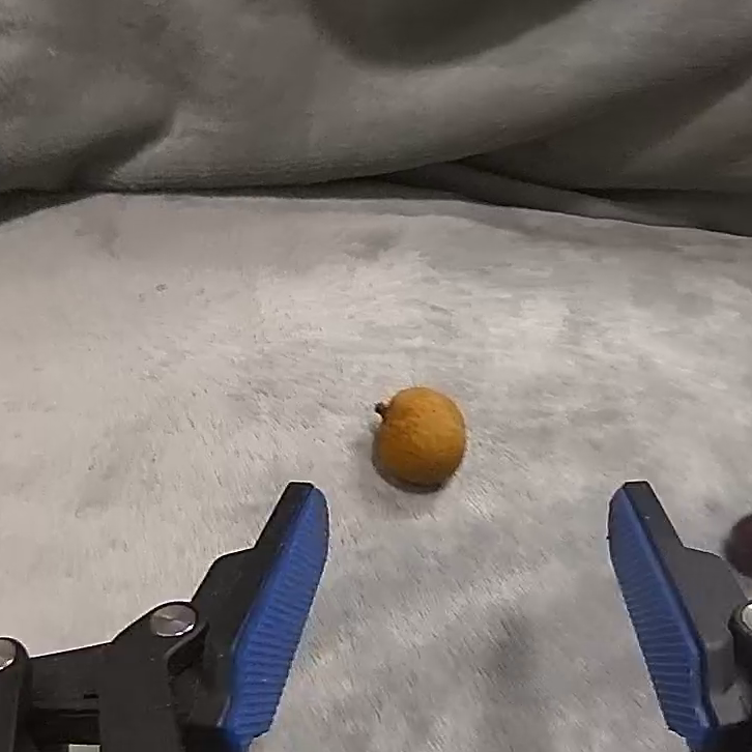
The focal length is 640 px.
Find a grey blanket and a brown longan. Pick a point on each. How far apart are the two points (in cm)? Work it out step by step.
Grey blanket: pixel (172, 370), depth ≈ 19.1 cm
Brown longan: pixel (421, 437), depth ≈ 18.1 cm
Difference in the image plane ≈ 8.4 cm
Depth difference = 19.1 - 18.1 = 1.0 cm
Distance = √(difference in the image plane² + depth difference²) = √(8.4² + 1.0²) = 8.5 cm
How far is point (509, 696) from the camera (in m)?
0.150
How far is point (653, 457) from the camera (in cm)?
22.3
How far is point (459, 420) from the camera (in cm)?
19.0
